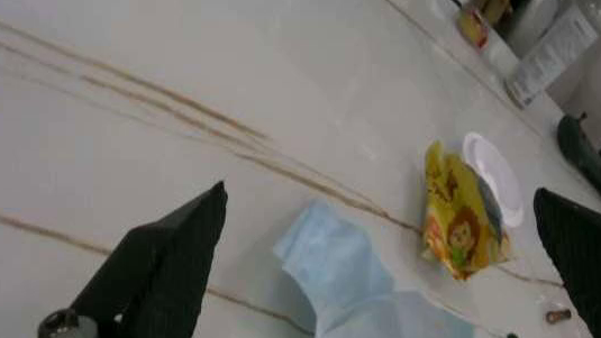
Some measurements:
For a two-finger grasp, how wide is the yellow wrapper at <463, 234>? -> Somewhere near 6 cm.
